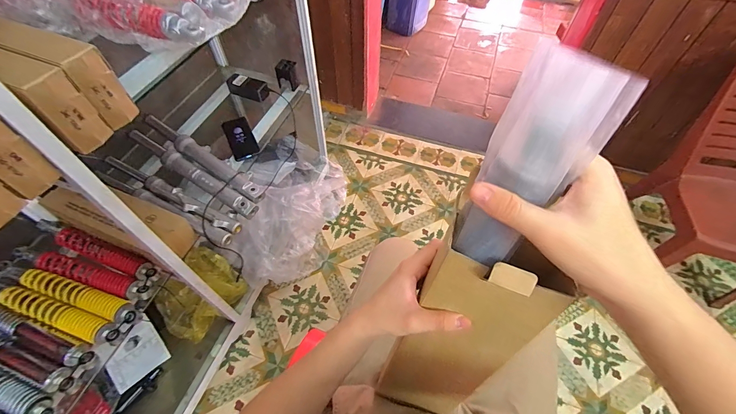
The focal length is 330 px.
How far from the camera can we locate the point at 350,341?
36.8 centimetres

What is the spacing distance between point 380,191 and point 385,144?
0.283 m

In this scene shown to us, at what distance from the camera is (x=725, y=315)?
1169 mm

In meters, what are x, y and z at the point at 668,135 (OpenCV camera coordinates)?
(1.096, -0.260, 1.206)

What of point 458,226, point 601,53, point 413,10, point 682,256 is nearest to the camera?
point 458,226

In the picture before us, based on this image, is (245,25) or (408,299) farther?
(245,25)

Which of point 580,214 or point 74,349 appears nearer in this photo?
point 580,214

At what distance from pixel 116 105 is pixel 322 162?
90.8 centimetres

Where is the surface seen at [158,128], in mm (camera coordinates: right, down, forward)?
(-643, -239, 1012)

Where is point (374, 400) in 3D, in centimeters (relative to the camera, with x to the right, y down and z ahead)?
(1.0, 30.0, 51.1)

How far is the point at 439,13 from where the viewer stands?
2506 millimetres

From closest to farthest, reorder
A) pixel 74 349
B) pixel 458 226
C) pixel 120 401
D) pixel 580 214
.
pixel 580 214 < pixel 458 226 < pixel 74 349 < pixel 120 401

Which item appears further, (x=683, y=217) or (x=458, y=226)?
(x=683, y=217)

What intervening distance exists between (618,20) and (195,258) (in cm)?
154.1

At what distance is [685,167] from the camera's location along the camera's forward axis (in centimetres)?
105.4

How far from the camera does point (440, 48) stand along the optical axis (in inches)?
84.01

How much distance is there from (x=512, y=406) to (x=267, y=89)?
1.049 meters

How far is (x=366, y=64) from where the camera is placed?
4.816 ft

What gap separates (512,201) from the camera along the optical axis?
224mm

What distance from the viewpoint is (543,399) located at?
0.548 metres

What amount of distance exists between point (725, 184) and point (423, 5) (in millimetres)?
1829

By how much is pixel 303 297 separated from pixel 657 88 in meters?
1.487

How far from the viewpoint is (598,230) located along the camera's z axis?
209mm
